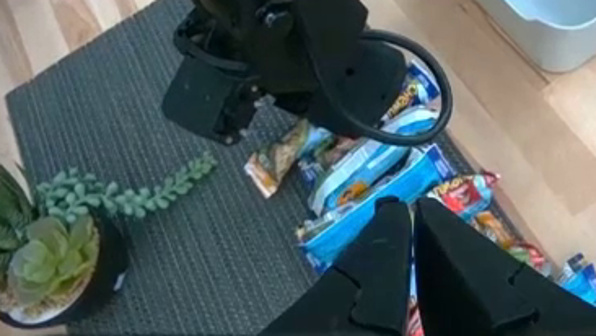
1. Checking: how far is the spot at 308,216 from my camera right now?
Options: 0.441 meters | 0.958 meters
0.441 meters
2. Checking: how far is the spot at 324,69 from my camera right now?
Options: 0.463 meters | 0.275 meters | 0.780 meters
0.275 meters
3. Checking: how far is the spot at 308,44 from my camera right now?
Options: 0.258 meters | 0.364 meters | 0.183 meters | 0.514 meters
0.258 meters
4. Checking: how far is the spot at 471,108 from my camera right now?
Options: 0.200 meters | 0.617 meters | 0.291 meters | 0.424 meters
0.424 meters
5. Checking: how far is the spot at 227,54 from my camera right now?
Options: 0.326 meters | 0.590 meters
0.326 meters
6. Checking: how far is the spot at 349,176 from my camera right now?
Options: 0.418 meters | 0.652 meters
0.418 meters
